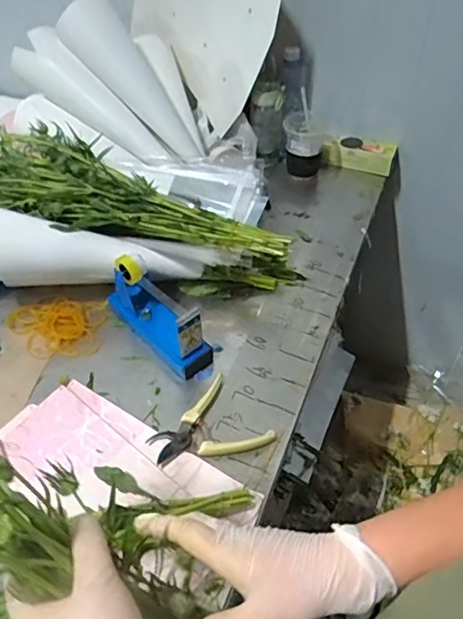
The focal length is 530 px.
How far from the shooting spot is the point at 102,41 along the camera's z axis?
95.4 centimetres

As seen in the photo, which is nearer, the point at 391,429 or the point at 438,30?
the point at 438,30

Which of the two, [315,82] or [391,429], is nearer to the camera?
[315,82]

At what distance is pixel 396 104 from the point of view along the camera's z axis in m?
0.955

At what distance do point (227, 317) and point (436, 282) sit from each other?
601mm

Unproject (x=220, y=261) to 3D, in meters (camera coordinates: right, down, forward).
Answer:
(-0.016, -0.074, 0.804)

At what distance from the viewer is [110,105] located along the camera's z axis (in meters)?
0.974

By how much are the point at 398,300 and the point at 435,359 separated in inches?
8.07

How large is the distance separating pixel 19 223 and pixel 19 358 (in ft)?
0.680

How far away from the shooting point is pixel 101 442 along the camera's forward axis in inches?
28.42

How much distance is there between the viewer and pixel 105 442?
2.370 feet

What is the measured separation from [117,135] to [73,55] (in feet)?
0.518

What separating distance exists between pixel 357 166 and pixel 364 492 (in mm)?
763

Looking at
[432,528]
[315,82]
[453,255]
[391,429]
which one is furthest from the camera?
[391,429]

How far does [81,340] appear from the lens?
826 mm

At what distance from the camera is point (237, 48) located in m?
0.961

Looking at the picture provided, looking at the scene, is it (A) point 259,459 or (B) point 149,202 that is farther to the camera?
(B) point 149,202

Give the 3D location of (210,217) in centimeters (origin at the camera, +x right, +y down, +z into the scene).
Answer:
(-3.2, -14.3, 81.8)

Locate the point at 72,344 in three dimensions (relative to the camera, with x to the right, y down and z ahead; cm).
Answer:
(-24.5, 5.4, 81.5)

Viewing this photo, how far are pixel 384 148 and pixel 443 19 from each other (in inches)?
10.00

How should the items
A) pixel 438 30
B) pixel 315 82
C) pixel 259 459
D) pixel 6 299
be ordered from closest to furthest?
pixel 259 459 → pixel 438 30 → pixel 6 299 → pixel 315 82

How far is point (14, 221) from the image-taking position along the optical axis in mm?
779

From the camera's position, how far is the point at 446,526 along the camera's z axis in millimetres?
346
